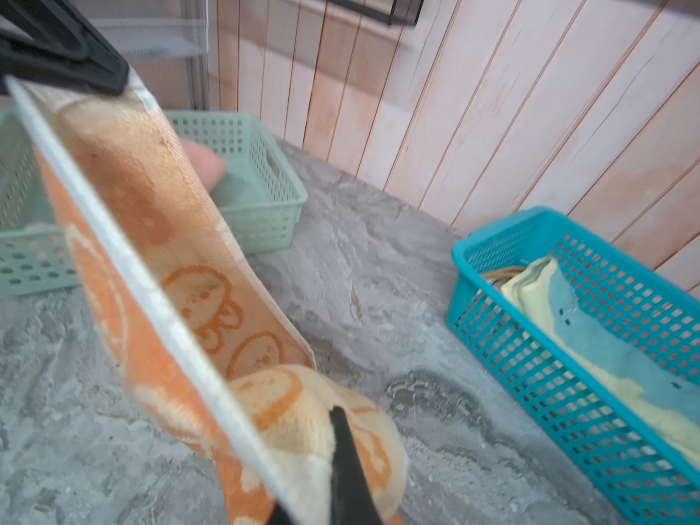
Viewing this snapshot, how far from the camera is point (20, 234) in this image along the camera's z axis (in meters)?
0.229

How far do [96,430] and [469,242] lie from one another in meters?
0.396

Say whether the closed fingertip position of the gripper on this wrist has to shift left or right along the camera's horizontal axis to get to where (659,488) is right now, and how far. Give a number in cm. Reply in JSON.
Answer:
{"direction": "right", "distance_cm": 25.2}

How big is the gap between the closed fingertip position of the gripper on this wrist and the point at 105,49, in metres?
0.149

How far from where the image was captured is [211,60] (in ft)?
2.045

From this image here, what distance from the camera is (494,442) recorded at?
0.314 meters

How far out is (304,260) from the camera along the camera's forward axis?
0.412 metres

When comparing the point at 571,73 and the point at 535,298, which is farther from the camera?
the point at 571,73

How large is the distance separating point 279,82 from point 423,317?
1.688 ft

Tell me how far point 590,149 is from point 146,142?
21.65 inches

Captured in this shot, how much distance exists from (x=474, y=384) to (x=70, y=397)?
0.400m

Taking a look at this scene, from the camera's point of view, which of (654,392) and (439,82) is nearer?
(654,392)

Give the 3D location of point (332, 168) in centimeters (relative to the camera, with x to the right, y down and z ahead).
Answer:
(-4.1, -18.4, 60.9)

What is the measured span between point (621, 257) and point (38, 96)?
0.566m

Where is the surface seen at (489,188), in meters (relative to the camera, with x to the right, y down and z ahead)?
(0.235, -0.119, 0.526)

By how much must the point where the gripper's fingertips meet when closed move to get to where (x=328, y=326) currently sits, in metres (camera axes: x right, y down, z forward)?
(-0.018, 0.023, 0.256)

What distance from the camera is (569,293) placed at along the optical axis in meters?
0.423

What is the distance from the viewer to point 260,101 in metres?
0.624

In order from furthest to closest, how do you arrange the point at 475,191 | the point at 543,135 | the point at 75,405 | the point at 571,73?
the point at 475,191 > the point at 543,135 > the point at 571,73 > the point at 75,405

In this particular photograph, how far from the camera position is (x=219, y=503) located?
218 mm

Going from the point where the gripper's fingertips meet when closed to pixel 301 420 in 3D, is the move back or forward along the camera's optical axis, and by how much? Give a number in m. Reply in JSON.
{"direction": "back", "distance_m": 0.020}

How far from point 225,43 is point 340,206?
1.383 feet

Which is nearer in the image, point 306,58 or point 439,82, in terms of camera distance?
point 439,82

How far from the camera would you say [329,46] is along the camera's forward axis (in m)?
0.515

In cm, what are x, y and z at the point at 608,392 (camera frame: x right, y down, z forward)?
(20.3, 9.6, 25.6)

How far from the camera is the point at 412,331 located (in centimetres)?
38.0

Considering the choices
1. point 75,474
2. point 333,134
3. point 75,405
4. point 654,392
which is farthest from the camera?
point 333,134
